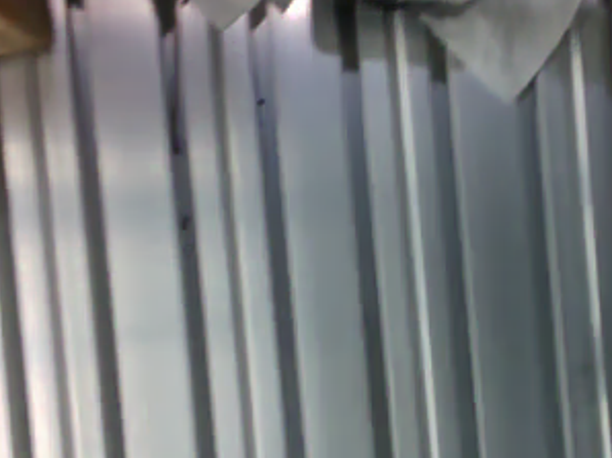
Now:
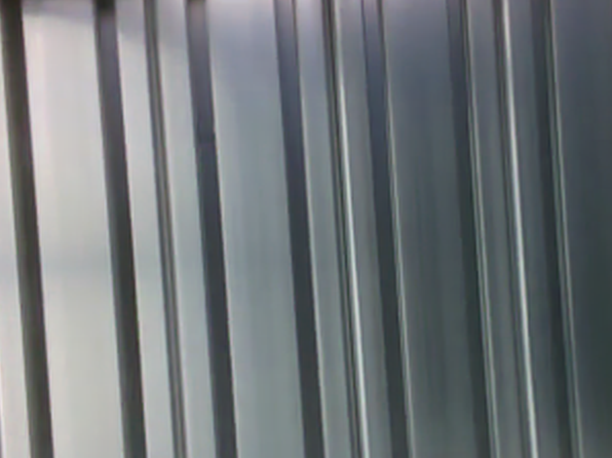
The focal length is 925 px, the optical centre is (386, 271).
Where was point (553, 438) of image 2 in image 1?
out of view
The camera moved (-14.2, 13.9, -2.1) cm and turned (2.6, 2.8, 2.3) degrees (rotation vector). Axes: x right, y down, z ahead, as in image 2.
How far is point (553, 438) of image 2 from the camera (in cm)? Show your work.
In image 1: out of view, so can't triangulate
Estimated depth ≈ 42.9 cm
